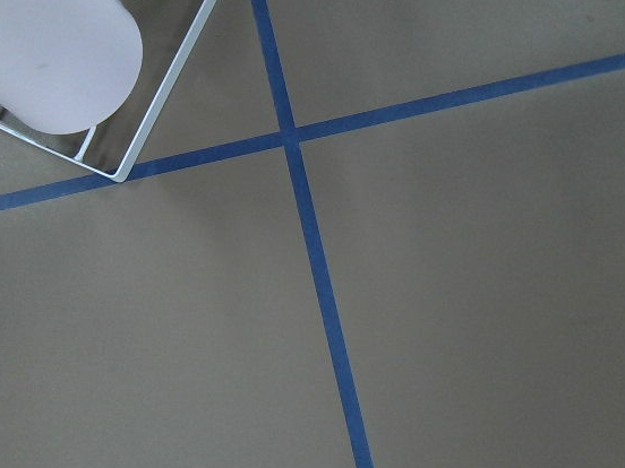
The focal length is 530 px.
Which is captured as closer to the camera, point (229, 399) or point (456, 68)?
point (229, 399)

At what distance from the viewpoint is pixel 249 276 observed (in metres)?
0.330

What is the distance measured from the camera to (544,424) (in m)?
0.317

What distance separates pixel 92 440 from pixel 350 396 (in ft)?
0.529

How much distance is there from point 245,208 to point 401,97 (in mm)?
123

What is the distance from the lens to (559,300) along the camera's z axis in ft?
1.069

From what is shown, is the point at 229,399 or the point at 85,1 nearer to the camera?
the point at 85,1

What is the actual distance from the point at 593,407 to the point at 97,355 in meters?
0.304

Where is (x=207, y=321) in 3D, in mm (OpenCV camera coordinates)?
(-65, 55, 327)

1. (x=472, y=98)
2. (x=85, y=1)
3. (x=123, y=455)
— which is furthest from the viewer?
(x=472, y=98)

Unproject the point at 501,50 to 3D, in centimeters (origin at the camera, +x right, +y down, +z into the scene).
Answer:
(12.2, -11.9, 34.5)

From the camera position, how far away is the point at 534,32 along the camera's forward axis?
0.347m

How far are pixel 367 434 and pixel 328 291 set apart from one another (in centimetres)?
8.9

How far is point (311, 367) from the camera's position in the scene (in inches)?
12.71

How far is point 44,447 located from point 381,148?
0.281 metres

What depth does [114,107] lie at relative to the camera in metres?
0.246

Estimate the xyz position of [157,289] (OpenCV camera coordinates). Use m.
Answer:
(-0.098, 0.035, 0.329)

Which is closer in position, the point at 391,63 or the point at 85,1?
the point at 85,1

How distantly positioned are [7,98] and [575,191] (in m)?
0.316

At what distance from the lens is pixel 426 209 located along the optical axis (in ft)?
1.094

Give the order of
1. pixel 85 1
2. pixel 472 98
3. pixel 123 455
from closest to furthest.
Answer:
1. pixel 85 1
2. pixel 123 455
3. pixel 472 98

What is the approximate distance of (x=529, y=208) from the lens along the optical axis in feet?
1.092

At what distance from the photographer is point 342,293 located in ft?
1.076
